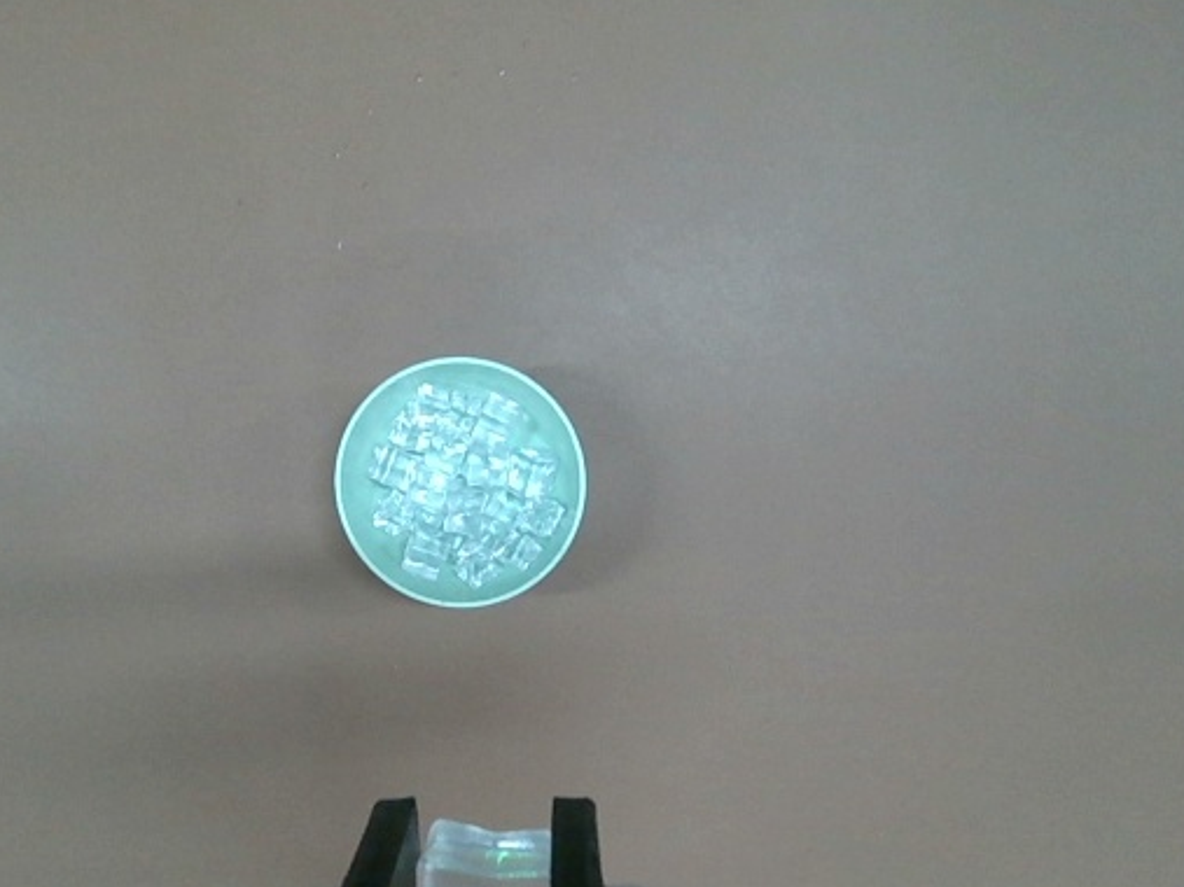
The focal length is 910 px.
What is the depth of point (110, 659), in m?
0.55
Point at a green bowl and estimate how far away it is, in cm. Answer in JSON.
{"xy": [545, 428], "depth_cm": 50.7}
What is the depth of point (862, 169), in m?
0.51
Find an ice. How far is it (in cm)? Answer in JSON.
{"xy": [482, 878], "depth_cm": 15.7}
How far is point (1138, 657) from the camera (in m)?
0.54
